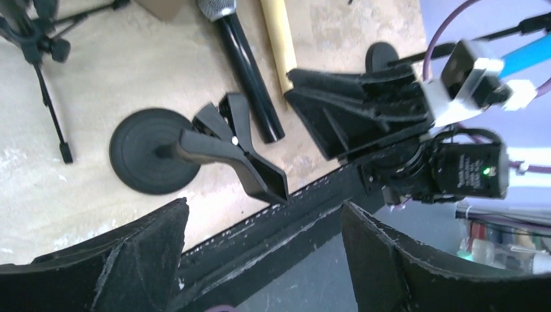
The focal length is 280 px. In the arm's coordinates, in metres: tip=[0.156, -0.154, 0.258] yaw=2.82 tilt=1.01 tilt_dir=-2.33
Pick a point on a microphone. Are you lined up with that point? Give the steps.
Microphone: at (251, 75)
Spot straight below the gripper: (164, 182)
Offset right in the picture: about 0.108 m
Offset up in the picture: about 0.149 m
Picture right, in the arm's axes = (cos(yaw), sin(yaw)) = (cos(2.82), sin(2.82)) = (-0.949, 0.316)
Picture up, in the arm's axes = (-sin(yaw), cos(yaw)) = (-0.316, -0.949)
Move = offset right * picture right + offset up * picture up = 0.108 * (-0.949, 0.316) + 0.149 * (-0.316, -0.949) = (-0.150, -0.107) m
Target = tip + move = (0.156, -0.154) + (-0.150, -0.107) = (0.006, -0.261) m
Length of the move = sqrt((-0.150)^2 + (-0.107)^2) = 0.184 m
Lined up (within 0.02 m)? 0.184 >= 0.02, so no
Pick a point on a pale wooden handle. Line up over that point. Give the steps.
Pale wooden handle: at (276, 16)
Spot straight below the gripper: (164, 182)
Offset right in the picture: about 0.148 m
Offset up in the picture: about 0.246 m
Picture right, in the arm's axes = (cos(yaw), sin(yaw)) = (cos(2.82), sin(2.82)) = (-0.949, 0.316)
Picture up, in the arm's axes = (-sin(yaw), cos(yaw)) = (-0.316, -0.949)
Move = offset right * picture right + offset up * picture up = 0.148 * (-0.949, 0.316) + 0.246 * (-0.316, -0.949) = (-0.218, -0.187) m
Target = tip + move = (0.156, -0.154) + (-0.218, -0.187) = (-0.062, -0.341) m
Length of the move = sqrt((-0.218)^2 + (-0.187)^2) = 0.287 m
Already lined up (within 0.02 m)? 0.287 >= 0.02, so no
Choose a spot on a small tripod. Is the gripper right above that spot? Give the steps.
Small tripod: at (31, 38)
Spot straight below the gripper: (164, 182)
Offset right in the picture: about -0.122 m
Offset up in the picture: about 0.127 m
Picture right, in the arm's axes = (cos(yaw), sin(yaw)) = (cos(2.82), sin(2.82)) = (-0.949, 0.316)
Picture up, in the arm's axes = (-sin(yaw), cos(yaw)) = (-0.316, -0.949)
Move = offset right * picture right + offset up * picture up = -0.122 * (-0.949, 0.316) + 0.127 * (-0.316, -0.949) = (0.076, -0.159) m
Target = tip + move = (0.156, -0.154) + (0.076, -0.159) = (0.232, -0.313) m
Length of the move = sqrt(0.076^2 + (-0.159)^2) = 0.176 m
Lined up (within 0.02 m)? 0.176 >= 0.02, so no
